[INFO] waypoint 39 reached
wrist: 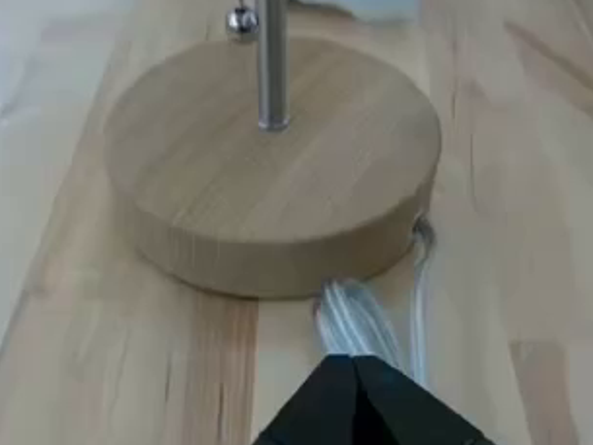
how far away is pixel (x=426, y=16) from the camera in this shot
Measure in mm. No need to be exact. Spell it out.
Three hundred ninety-nine millimetres
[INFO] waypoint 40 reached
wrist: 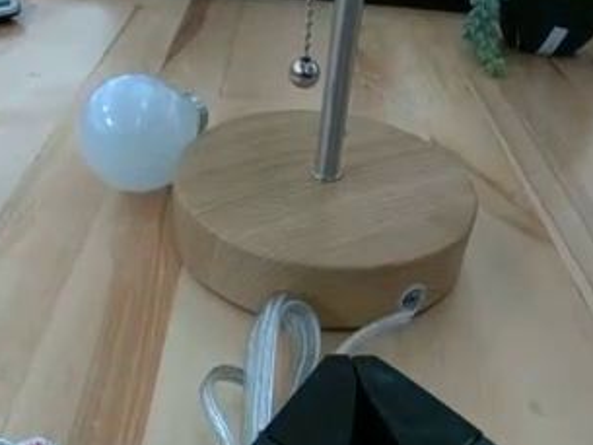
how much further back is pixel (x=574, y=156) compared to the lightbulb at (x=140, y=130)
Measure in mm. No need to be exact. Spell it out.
One hundred six millimetres
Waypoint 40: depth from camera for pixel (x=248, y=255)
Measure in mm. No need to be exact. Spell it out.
Two hundred forty-five millimetres
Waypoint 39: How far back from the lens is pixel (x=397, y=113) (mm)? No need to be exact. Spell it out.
Two hundred seventy millimetres
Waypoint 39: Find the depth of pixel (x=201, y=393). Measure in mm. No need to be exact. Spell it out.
Two hundred thirteen millimetres
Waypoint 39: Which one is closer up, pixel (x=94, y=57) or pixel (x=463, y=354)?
Pixel (x=463, y=354)
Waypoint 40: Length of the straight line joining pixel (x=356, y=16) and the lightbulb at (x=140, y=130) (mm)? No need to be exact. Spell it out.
One hundred seventeen millimetres
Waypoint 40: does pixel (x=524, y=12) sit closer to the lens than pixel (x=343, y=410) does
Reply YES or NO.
NO
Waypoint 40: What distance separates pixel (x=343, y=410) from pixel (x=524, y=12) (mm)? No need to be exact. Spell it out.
Five hundred forty-four millimetres
